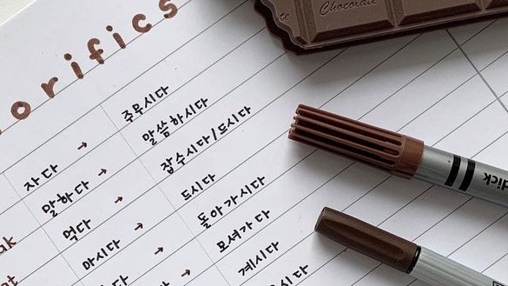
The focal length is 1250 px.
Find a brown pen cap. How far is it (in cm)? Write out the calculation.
Position in the image: (358, 141)
Endpoints: (293, 122), (420, 160)
Apparent size = √((420 − 293)² + (160 − 122)²) = 133 px
True size ≈ 3.4 cm
Distance from the camera = focal length × true size / apparent size = 1250 × 3.4 / 133 = 32.0 cm
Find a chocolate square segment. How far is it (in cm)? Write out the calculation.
Position in the image: (346, 6)
Endpoints: (304, 12), (386, 0)
Apparent size = √((386 − 304)² + (12 − 0)²) = 83 px
True size ≈ 2.1 cm
Distance from the camera = focal length × true size / apparent size = 1250 × 2.1 / 83 = 31.6 cm
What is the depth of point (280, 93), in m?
0.327
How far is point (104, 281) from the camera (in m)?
0.325
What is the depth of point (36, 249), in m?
0.324
